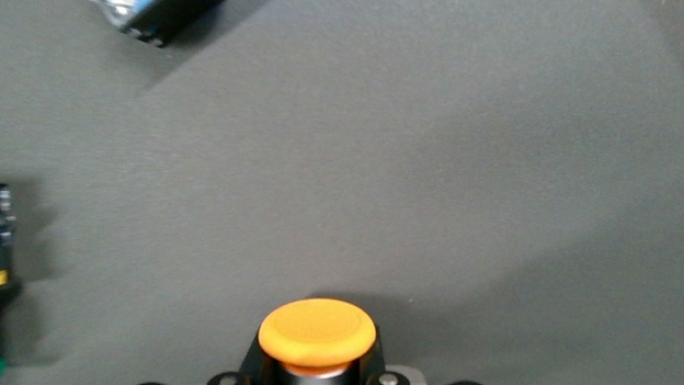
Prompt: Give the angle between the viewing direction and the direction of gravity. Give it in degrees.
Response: 6

